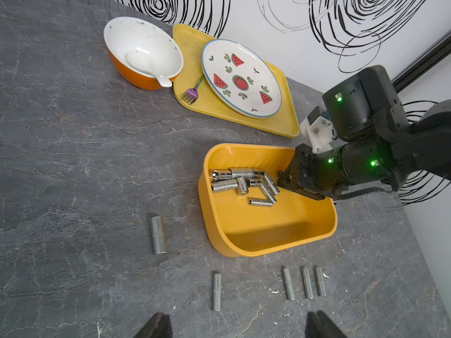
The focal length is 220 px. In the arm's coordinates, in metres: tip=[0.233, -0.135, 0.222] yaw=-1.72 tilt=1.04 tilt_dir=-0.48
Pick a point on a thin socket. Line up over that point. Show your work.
Thin socket: at (159, 243)
Going straight down, the gripper lands at: (150, 320)
Offset right in the picture ~ -0.006 m (as if seen from straight overhead; perspective puts the point's pixel right of the landing spot)
Offset up in the picture ~ 0.084 m
Picture right, in the arm's axes = (cos(yaw), sin(yaw)) = (cos(-1.72), sin(-1.72)) = (-0.149, -0.989)
Picture up, in the arm's axes = (-sin(yaw), cos(yaw)) = (0.989, -0.149)
Move = offset right * picture right + offset up * picture up = -0.006 * (-0.149, -0.989) + 0.084 * (0.989, -0.149) = (0.084, -0.007) m
Goal = tip + move = (0.233, -0.135) + (0.084, -0.007) = (0.317, -0.142) m
Distance to move = sqrt(0.084**2 + (-0.007)**2) = 0.084 m
Lined up before the move (within 0.02 m)? 0.084 >= 0.02, so no
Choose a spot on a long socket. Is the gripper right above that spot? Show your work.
Long socket: at (217, 275)
Going straight down, the gripper lands at: (150, 320)
Offset right in the picture ~ 0.080 m
Offset up in the picture ~ 0.054 m
Picture right, in the arm's axes = (cos(yaw), sin(yaw)) = (cos(-1.72), sin(-1.72)) = (-0.149, -0.989)
Picture up, in the arm's axes = (-sin(yaw), cos(yaw)) = (0.989, -0.149)
Move = offset right * picture right + offset up * picture up = 0.080 * (-0.149, -0.989) + 0.054 * (0.989, -0.149) = (0.041, -0.087) m
Goal = tip + move = (0.233, -0.135) + (0.041, -0.087) = (0.274, -0.222) m
Distance to move = sqrt(0.041**2 + (-0.087)**2) = 0.096 m
Lined up (within 0.02 m)? 0.096 >= 0.02, so no
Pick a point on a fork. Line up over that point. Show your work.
Fork: at (190, 96)
Going straight down, the gripper lands at: (150, 320)
Offset right in the picture ~ 0.009 m
Offset up in the picture ~ 0.356 m
Picture right, in the arm's axes = (cos(yaw), sin(yaw)) = (cos(-1.72), sin(-1.72)) = (-0.149, -0.989)
Picture up, in the arm's axes = (-sin(yaw), cos(yaw)) = (0.989, -0.149)
Move = offset right * picture right + offset up * picture up = 0.009 * (-0.149, -0.989) + 0.356 * (0.989, -0.149) = (0.351, -0.062) m
Goal = tip + move = (0.233, -0.135) + (0.351, -0.062) = (0.584, -0.197) m
Distance to move = sqrt(0.351**2 + (-0.062)**2) = 0.356 m
Lined up before the move (within 0.02 m)? 0.356 >= 0.02, so no
